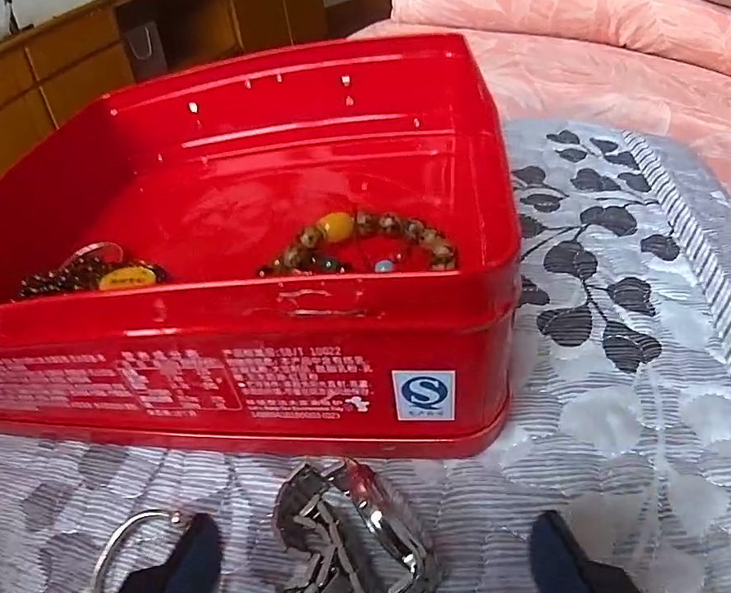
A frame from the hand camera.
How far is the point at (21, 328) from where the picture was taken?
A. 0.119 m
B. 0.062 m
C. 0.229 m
A
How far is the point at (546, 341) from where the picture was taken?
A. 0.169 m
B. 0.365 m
A
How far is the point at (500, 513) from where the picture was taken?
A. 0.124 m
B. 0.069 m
A
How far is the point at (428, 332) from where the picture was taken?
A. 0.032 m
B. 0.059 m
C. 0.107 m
C
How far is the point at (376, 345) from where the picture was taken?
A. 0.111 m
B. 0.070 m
A
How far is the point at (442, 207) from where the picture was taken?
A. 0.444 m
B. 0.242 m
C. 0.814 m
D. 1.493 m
B
